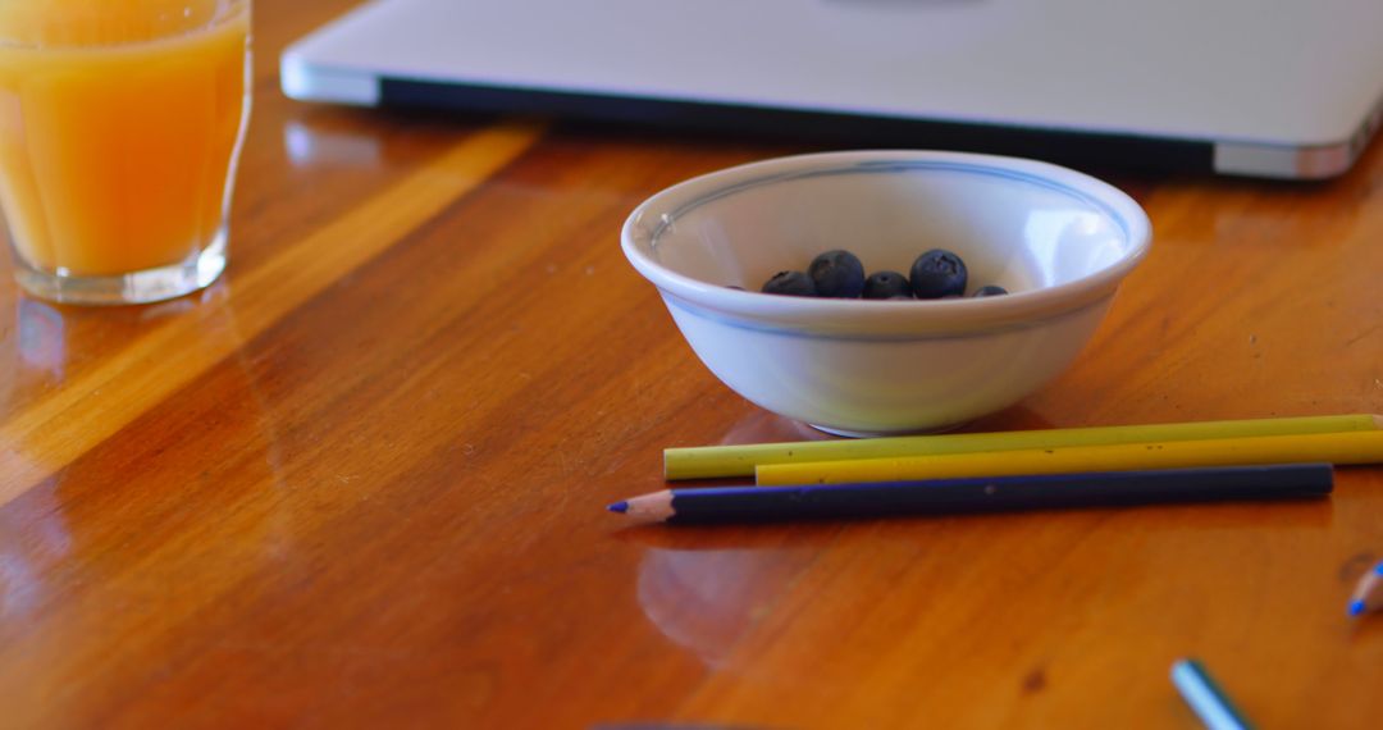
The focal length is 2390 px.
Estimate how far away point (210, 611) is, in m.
0.578
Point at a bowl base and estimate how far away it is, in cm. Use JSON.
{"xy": [885, 433], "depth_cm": 62.3}
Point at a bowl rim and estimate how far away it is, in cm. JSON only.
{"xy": [885, 311], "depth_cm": 58.6}
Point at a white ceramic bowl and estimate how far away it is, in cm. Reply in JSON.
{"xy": [888, 229], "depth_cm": 68.1}
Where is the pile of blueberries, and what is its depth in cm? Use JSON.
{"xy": [880, 282], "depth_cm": 65.9}
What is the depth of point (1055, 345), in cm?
60.4
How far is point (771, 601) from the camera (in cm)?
56.7
